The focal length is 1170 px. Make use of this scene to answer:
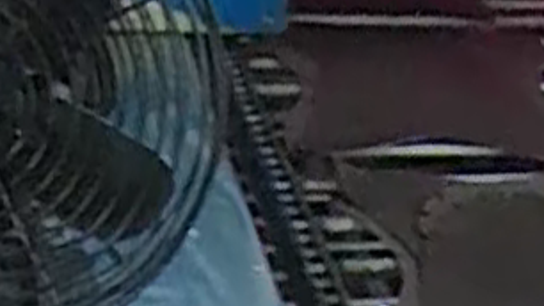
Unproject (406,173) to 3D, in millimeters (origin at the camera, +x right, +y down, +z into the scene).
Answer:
(104, 16, 904)

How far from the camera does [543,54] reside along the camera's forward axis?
1191 millimetres

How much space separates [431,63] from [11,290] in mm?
710

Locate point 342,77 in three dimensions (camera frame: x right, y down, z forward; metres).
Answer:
(0.067, -0.071, 1.107)

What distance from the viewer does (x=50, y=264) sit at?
1.686 ft

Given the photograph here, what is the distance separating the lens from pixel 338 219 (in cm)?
85.2

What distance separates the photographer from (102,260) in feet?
1.651

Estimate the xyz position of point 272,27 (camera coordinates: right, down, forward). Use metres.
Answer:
(0.001, -0.121, 1.134)

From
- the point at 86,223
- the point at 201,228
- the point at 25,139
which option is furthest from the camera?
the point at 201,228

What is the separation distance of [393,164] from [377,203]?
2.40 inches

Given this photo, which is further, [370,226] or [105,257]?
[370,226]

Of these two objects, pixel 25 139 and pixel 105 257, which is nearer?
pixel 25 139

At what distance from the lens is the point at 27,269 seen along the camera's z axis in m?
0.518

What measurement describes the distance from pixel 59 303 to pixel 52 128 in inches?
4.20

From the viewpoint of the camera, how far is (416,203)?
2.797 feet

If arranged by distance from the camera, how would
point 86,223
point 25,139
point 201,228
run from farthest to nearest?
point 201,228 > point 86,223 > point 25,139

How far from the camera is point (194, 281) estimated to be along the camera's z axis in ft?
2.432

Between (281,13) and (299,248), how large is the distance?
1.282 ft

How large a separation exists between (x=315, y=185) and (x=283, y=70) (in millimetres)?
266

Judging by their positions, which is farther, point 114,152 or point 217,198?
point 217,198

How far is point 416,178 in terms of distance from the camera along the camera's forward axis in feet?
2.922

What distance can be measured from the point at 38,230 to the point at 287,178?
1.466 feet

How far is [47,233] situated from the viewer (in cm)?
50.1
